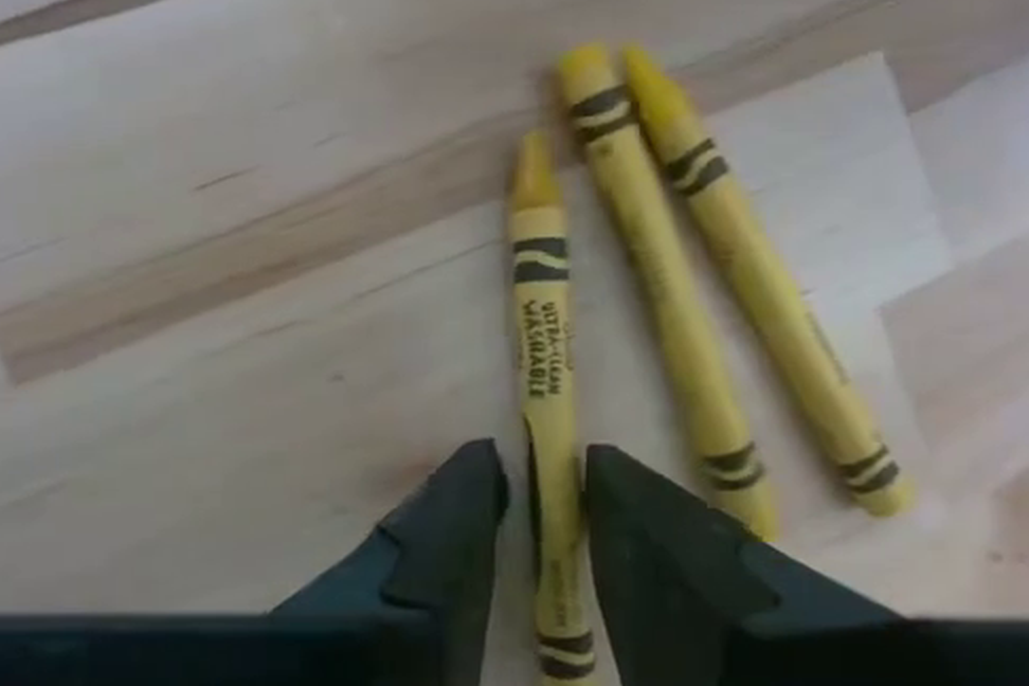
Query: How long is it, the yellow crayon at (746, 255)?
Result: About 3.5 inches, I think.
